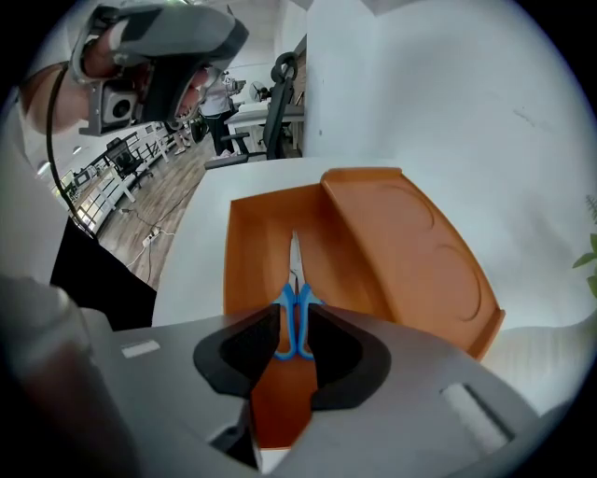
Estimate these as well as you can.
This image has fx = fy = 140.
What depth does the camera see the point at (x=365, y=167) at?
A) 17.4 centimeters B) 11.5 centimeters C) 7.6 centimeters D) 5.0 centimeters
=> A)
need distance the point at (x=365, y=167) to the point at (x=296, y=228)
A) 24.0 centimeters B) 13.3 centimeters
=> B)
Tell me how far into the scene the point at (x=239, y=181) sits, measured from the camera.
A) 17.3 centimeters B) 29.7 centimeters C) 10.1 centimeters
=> B)
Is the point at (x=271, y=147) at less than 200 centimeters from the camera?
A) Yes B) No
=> A)
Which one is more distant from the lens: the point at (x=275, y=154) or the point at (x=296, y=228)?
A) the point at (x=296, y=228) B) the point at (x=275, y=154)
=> B)
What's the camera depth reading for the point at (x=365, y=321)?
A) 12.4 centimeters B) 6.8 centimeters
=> B)
